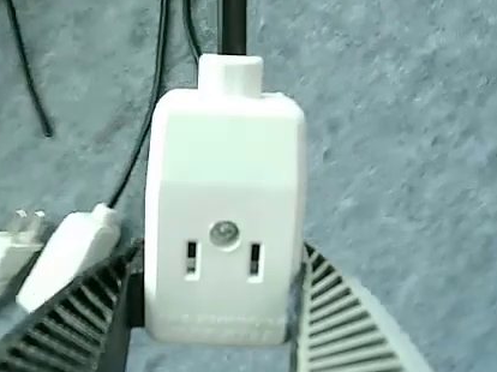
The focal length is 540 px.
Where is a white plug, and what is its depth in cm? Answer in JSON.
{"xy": [227, 156], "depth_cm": 10.6}
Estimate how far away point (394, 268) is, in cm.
22.1
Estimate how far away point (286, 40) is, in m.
0.25
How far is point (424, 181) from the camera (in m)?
0.22
